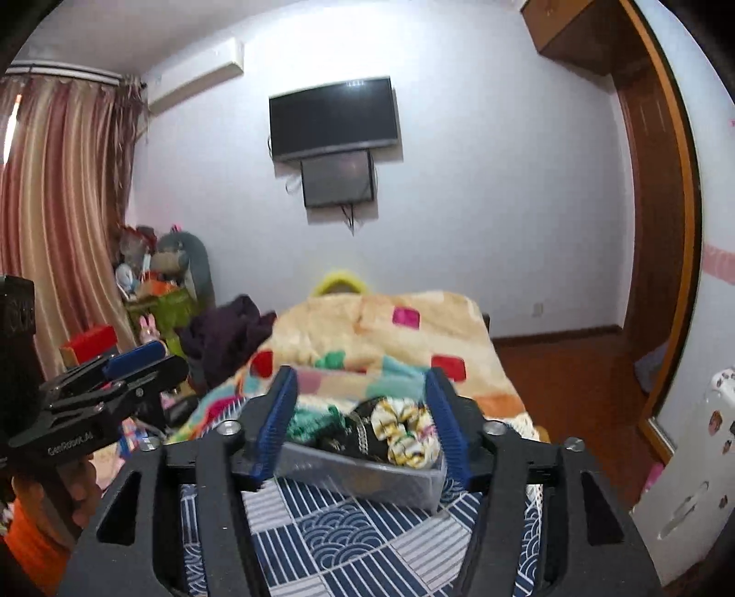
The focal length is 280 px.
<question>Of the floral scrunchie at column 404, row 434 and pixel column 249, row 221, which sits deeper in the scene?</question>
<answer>pixel column 249, row 221</answer>
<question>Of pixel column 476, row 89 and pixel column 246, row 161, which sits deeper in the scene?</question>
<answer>pixel column 246, row 161</answer>
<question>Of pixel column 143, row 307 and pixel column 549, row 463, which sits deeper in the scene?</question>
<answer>pixel column 143, row 307</answer>
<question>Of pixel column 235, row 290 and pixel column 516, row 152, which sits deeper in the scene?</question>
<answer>pixel column 235, row 290</answer>
